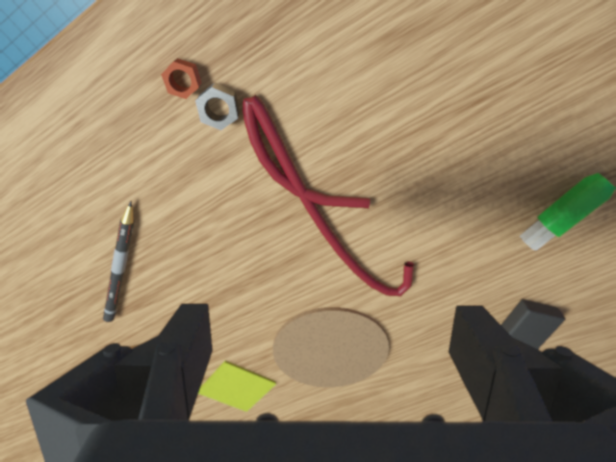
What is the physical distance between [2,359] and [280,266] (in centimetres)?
24.8

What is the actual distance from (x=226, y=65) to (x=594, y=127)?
0.201m

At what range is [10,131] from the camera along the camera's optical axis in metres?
0.226

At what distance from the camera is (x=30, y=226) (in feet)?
0.858

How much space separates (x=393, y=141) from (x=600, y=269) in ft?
0.591

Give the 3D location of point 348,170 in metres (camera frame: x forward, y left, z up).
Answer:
(0.241, -0.024, 0.035)

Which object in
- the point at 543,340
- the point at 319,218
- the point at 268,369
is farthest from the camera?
the point at 268,369

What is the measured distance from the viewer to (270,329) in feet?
1.038

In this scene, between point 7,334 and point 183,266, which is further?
point 7,334

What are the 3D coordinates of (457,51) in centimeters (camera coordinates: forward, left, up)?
(20.5, -7.4, 8.9)

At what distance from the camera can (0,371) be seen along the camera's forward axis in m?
0.342

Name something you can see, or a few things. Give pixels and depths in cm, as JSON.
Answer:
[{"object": "nut", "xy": [211, 115], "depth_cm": 21.6}, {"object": "coaster", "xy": [330, 346], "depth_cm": 32.2}, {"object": "pen", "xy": [118, 264], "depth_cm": 26.9}, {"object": "tile", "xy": [236, 386], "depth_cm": 35.1}, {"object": "charger", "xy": [533, 321], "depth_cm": 29.4}, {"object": "plug", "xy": [569, 210], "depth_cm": 24.1}]

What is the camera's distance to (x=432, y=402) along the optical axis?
372 millimetres

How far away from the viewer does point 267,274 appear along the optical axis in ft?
0.936

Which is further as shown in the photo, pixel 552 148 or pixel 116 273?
pixel 116 273

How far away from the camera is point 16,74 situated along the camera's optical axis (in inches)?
8.24

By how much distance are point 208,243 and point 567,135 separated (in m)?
0.222

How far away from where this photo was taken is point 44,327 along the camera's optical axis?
12.34 inches
